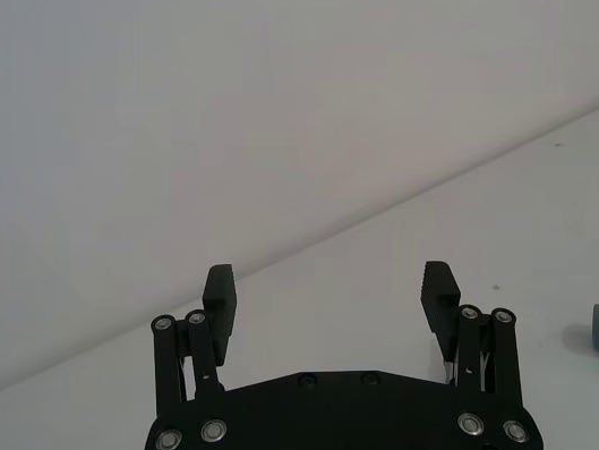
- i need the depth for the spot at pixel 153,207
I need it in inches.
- about 15.5 in
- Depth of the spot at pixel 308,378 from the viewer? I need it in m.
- about 0.109 m
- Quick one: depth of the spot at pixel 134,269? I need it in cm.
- about 41.0 cm
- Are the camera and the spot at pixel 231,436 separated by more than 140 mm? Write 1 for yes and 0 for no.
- 0
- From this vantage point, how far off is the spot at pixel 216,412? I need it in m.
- about 0.101 m
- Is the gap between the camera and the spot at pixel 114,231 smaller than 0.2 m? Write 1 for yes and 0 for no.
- 0
